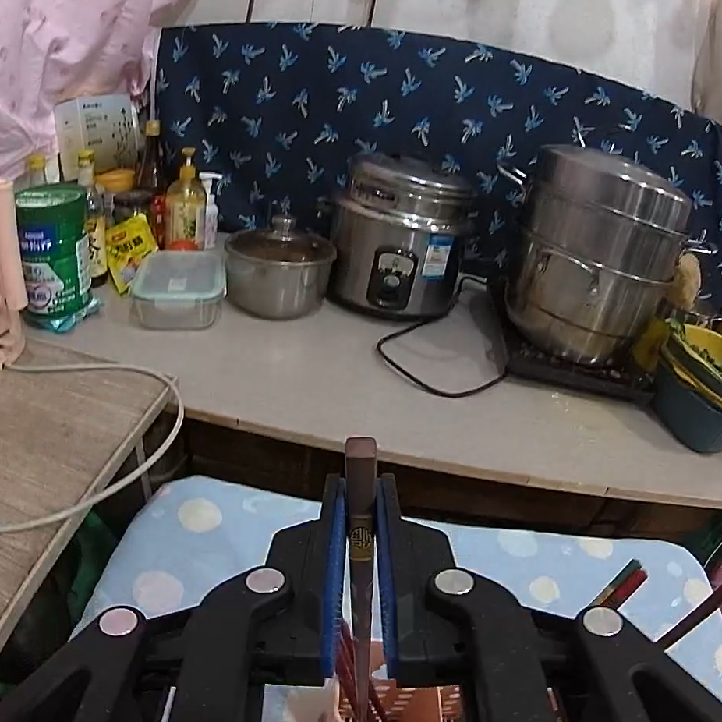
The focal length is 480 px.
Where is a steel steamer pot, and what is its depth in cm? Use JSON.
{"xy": [599, 253], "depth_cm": 63.1}
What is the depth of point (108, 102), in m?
0.814
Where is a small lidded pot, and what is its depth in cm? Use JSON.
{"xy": [278, 270], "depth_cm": 74.0}
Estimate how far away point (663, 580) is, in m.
0.455
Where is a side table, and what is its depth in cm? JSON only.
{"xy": [31, 449], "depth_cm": 40.8}
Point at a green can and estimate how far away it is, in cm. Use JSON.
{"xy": [49, 253], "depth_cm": 57.4}
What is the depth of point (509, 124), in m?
0.875
